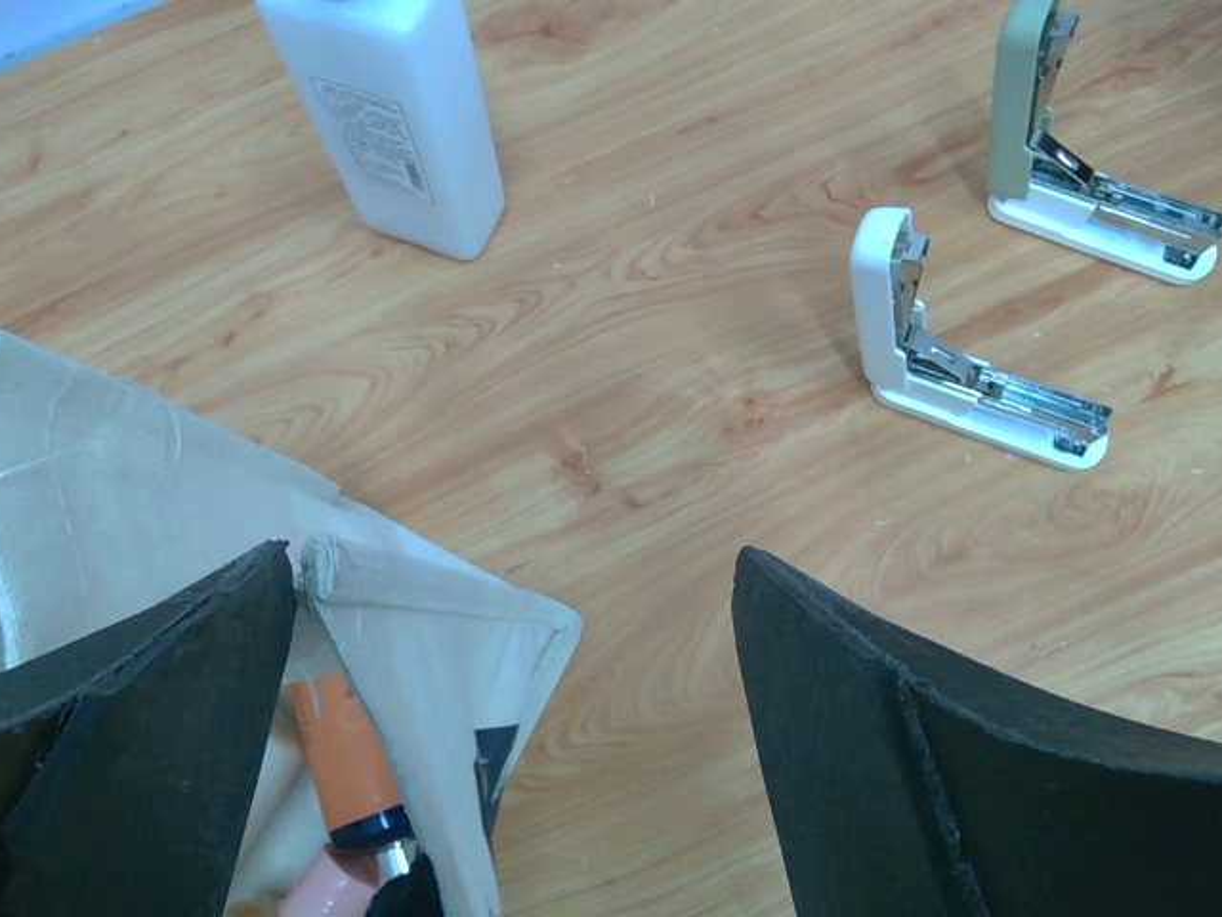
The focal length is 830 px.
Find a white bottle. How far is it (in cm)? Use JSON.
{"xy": [377, 56], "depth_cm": 32.2}
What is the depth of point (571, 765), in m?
0.368
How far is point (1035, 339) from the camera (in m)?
0.405
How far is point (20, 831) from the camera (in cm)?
6.6
